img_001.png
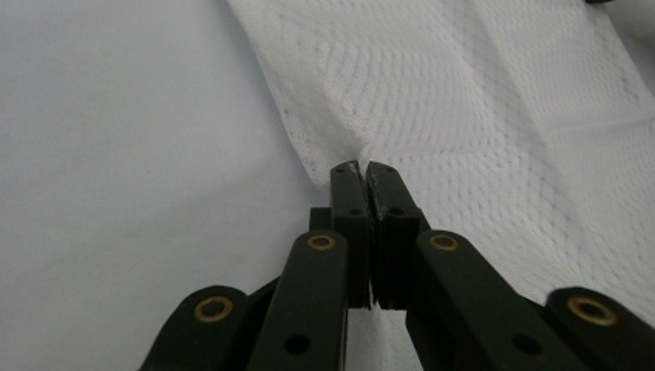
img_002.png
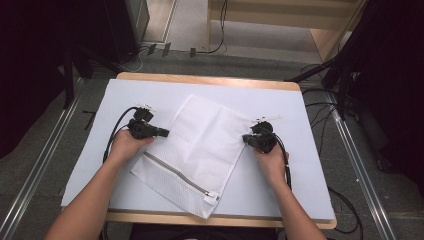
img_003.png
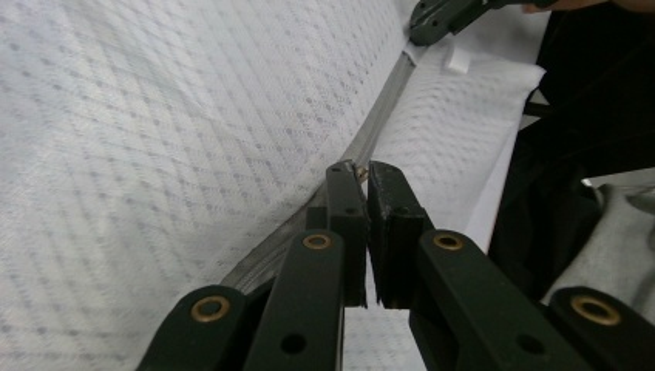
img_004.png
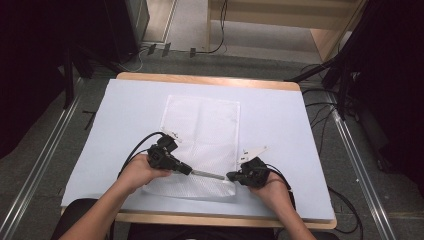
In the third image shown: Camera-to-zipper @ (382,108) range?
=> 17.4 centimeters
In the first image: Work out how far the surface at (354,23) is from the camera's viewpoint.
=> 15.3 centimeters
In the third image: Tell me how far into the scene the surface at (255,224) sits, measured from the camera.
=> 12.8 centimeters
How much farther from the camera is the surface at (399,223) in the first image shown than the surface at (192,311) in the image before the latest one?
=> 2.1 centimeters
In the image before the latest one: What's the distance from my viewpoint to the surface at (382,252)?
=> 8.2 centimeters
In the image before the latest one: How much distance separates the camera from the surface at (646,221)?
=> 26.1 centimeters
